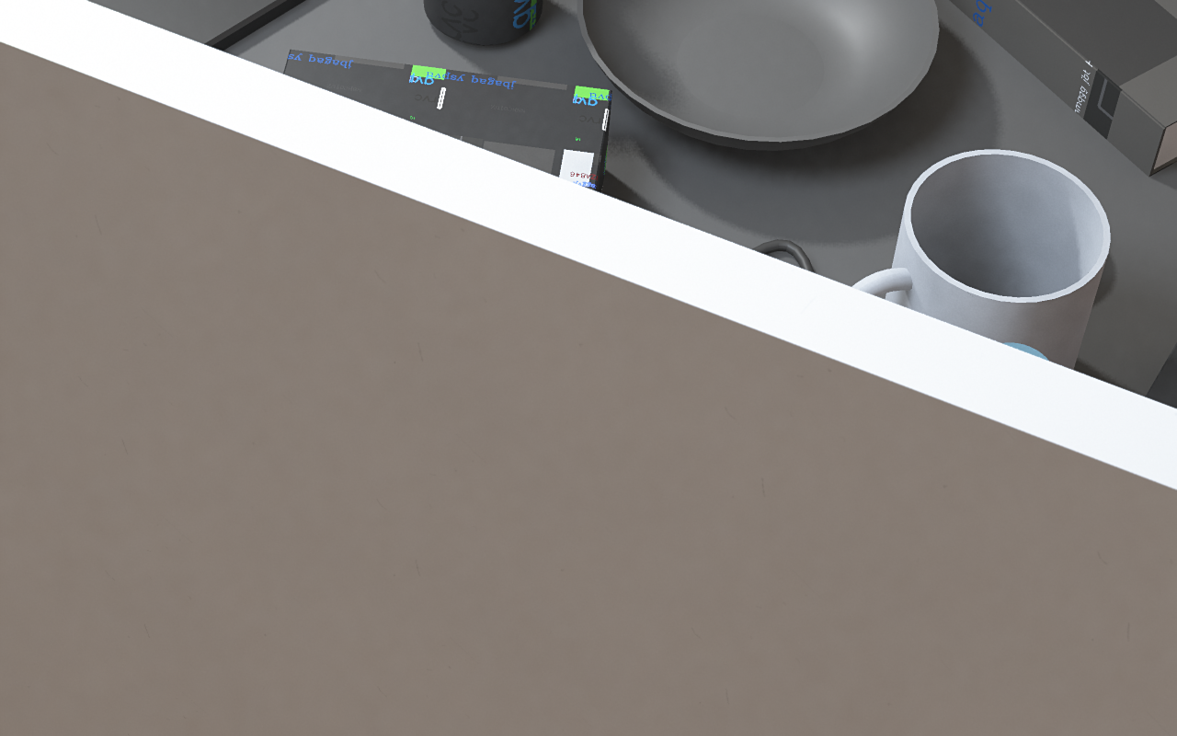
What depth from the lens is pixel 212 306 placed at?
654 millimetres

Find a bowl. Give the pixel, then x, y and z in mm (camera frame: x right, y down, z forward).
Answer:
[762,63], at (89, -156, 1420)

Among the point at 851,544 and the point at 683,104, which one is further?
the point at 683,104

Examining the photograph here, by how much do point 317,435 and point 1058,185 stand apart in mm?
642

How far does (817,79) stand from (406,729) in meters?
0.72

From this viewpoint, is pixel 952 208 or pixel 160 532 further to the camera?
pixel 952 208

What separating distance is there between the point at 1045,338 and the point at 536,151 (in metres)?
0.26

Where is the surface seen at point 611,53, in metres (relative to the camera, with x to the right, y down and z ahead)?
(0.012, -0.158, 1.395)

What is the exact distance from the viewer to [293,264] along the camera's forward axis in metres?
0.63

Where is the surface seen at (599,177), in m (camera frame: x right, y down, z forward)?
(0.005, -0.090, 1.308)

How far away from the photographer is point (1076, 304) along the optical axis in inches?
47.42

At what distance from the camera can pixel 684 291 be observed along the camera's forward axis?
58.0cm

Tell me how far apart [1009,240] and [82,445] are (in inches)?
25.75

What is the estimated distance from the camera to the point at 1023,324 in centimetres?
120.0

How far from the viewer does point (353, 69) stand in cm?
132.8

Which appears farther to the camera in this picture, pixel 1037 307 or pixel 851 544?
pixel 1037 307

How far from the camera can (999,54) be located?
4.724 feet

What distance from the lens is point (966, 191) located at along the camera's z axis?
1.26 meters
